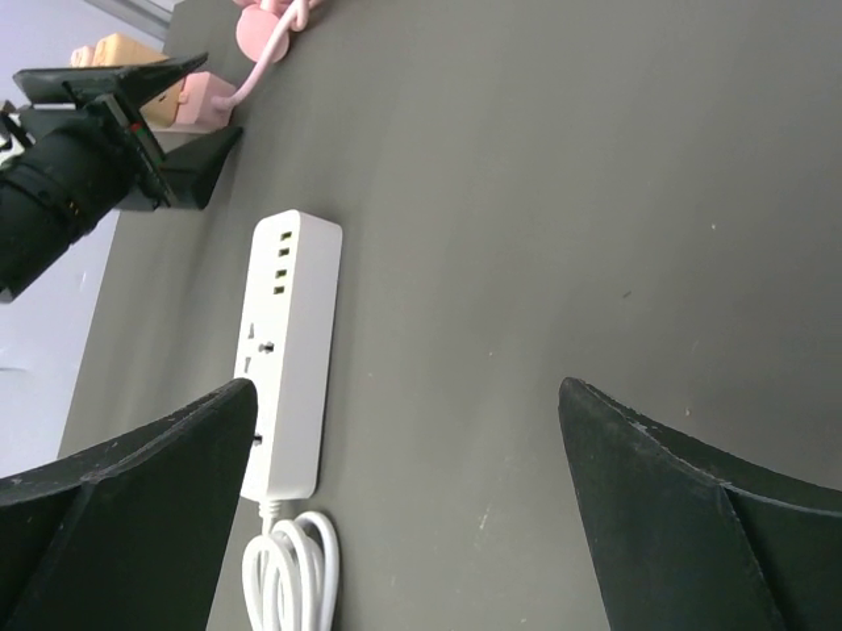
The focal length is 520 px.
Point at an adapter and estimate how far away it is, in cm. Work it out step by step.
Position in the image: (296, 246)
Edges: (267, 503), (298, 211)
Size in pixels = √((298 - 267)² + (503 - 211)²) = 294 px
Physical size ≈ 15.5 cm
Distance from the camera = focal length × physical size / size in pixels = 520 × 15.5 / 294 = 27.4 cm
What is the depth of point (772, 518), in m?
0.062
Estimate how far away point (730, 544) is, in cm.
7.0
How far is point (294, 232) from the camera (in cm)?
28.2
